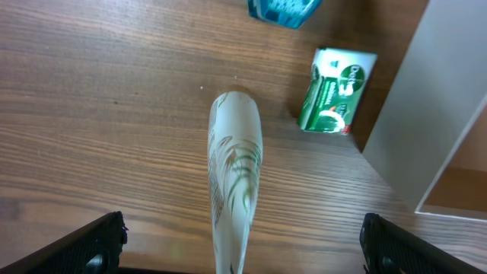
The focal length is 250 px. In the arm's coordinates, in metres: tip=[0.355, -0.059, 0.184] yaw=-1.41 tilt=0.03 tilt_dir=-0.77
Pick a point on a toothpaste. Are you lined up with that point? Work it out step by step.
Toothpaste: pixel (233, 129)
Going straight down, the gripper lands at: (241, 193)
Error right in the picture ≈ -0.004 m
Error up in the picture ≈ 0.012 m
Picture right, in the arm's axes = (cos(yaw), sin(yaw)) = (cos(-1.41), sin(-1.41)) = (0.160, -0.987)
Picture up, in the arm's axes = (-sin(yaw), cos(yaw)) = (0.987, 0.160)
Move = error right · picture right + error up · picture up = -0.004 · (0.160, -0.987) + 0.012 · (0.987, 0.160) = (0.011, 0.006) m
New position = tip + move = (0.355, -0.059) + (0.011, 0.006) = (0.366, -0.053) m
Length of the move = √(0.011² + 0.006²) = 0.013 m
Lined up (within 0.02 m)? 0.013 < 0.02, so yes
